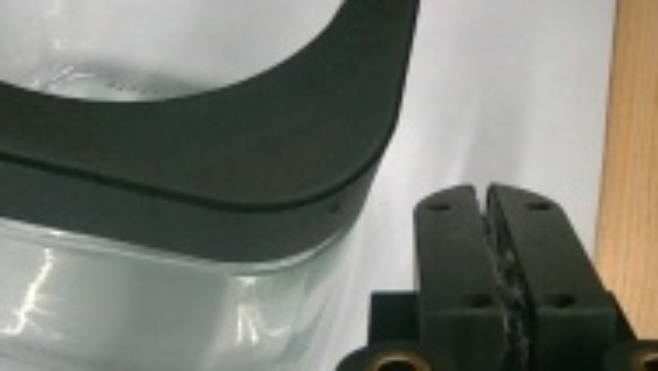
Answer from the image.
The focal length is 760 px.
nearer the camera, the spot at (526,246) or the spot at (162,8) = spot at (526,246)
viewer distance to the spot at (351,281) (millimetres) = 167
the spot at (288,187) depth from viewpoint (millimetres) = 82
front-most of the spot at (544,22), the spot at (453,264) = spot at (453,264)
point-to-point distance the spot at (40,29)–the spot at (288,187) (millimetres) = 125
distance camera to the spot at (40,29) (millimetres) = 186
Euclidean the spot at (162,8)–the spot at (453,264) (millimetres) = 138
